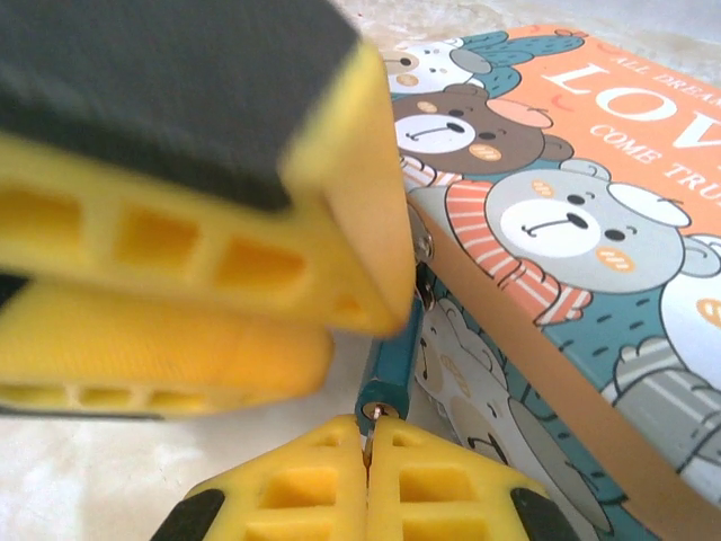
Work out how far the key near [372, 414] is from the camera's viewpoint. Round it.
0.09m
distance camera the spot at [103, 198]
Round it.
0.04m
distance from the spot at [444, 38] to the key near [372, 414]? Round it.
0.39m
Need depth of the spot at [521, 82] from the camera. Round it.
0.15m
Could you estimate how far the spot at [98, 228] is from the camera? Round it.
0.04m
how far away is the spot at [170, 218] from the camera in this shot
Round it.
0.04m
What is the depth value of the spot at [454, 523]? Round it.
0.06m
